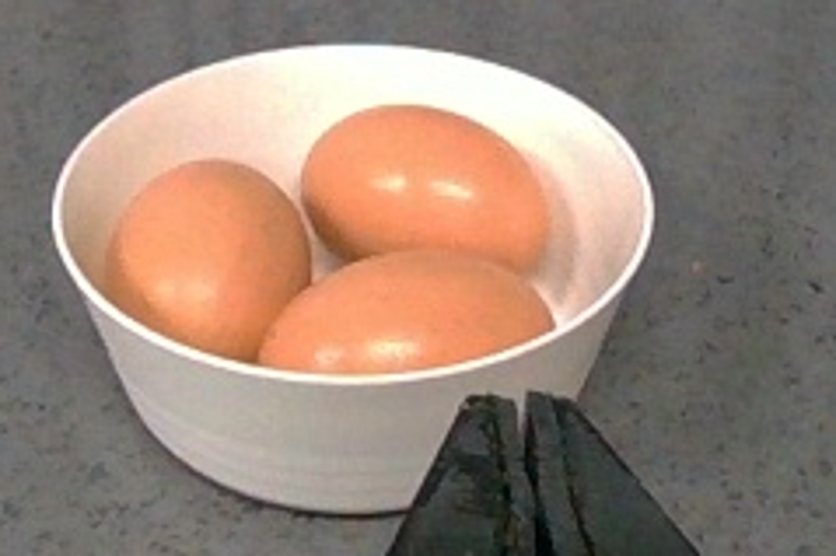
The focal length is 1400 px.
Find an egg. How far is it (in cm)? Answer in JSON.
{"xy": [414, 309], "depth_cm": 25.2}
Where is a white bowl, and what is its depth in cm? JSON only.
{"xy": [288, 438], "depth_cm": 24.4}
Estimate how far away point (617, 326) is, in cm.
31.6
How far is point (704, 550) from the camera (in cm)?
25.9
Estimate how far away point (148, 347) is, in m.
0.242
